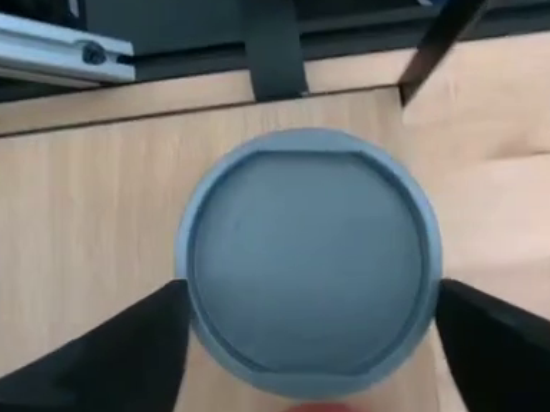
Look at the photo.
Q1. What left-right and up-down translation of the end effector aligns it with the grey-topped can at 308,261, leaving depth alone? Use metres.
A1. left 0.003 metres; up 0.008 metres

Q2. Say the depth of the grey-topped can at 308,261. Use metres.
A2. about 0.109 metres

